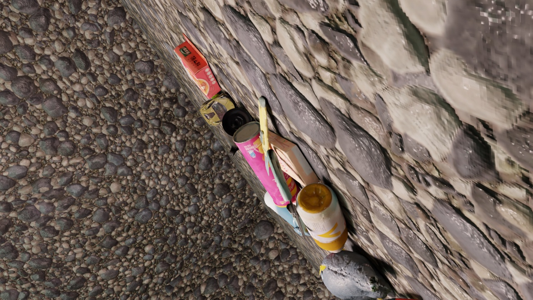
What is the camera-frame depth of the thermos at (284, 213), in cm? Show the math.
Edge pixels: (264, 194), (309, 236)
True size parallel to the image plane ≈ 15.7 cm
Size in pixels = √((309 - 264)² + (236 - 194)²) = 62 px
Focal length ≈ 380 px
Distance = focal length × true size / size in pixels = 380 × 15.7 / 62 = 96.2 cm
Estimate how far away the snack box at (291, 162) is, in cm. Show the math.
Edge pixels: (269, 130), (305, 186)
True size parallel to the image plane ≈ 12.4 cm
Size in pixels = √((305 - 269)² + (186 - 130)²) = 67 px
Distance = focal length × true size / size in pixels = 380 × 12.4 / 67 = 70.3 cm
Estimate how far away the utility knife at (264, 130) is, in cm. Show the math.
Edge pixels: (261, 96), (267, 174)
True size parallel to the image plane ≈ 14.2 cm
Size in pixels = √((267 - 261)² + (174 - 96)²) = 78 px
Distance = focal length × true size / size in pixels = 380 × 14.2 / 78 = 69.2 cm
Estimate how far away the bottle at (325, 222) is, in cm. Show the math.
Edge pixels: (307, 185), (340, 251)
True size parallel to the image plane ≈ 13.0 cm
Size in pixels = √((340 - 307)² + (251 - 185)²) = 74 px
Distance = focal length × true size / size in pixels = 380 × 13.0 / 74 = 66.8 cm
